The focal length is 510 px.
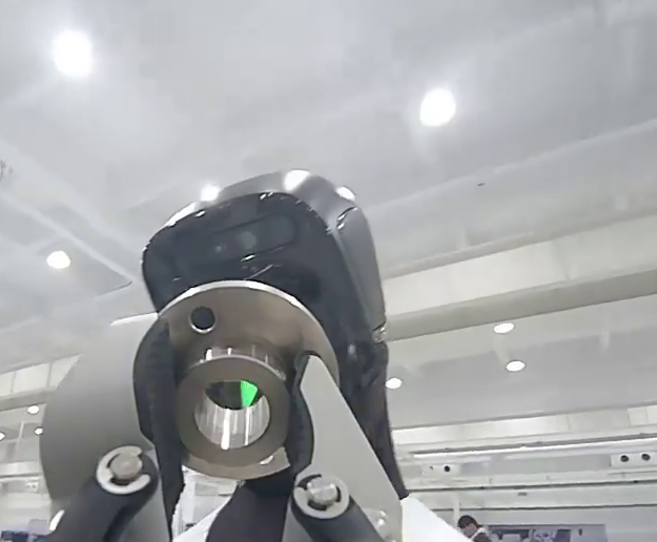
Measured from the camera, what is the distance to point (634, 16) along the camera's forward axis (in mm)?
4600

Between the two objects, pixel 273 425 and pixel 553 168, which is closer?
pixel 273 425

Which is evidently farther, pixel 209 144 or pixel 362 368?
pixel 209 144

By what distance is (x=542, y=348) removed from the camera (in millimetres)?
6999

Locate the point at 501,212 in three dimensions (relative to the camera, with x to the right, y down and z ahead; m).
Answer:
(1.772, -0.575, 5.852)

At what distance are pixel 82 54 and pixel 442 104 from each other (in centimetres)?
302.3

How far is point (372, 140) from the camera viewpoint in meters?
5.04

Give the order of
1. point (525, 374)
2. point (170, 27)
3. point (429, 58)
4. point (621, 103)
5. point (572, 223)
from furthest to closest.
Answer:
1. point (525, 374)
2. point (572, 223)
3. point (621, 103)
4. point (429, 58)
5. point (170, 27)

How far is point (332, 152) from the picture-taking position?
5.07 meters

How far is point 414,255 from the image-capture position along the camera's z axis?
6.16 meters

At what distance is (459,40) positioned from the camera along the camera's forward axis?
4527 mm

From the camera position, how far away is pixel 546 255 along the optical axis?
6.11 m

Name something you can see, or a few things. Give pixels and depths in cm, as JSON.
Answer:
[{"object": "round metal flange", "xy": [227, 414], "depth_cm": 13.6}]

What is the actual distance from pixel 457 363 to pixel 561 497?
2521 millimetres

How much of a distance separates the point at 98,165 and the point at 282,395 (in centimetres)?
521.6

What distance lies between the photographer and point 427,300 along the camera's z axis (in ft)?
20.01

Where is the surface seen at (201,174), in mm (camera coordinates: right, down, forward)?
(-1234, -946, 5023)

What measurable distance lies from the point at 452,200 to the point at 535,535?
4836 millimetres
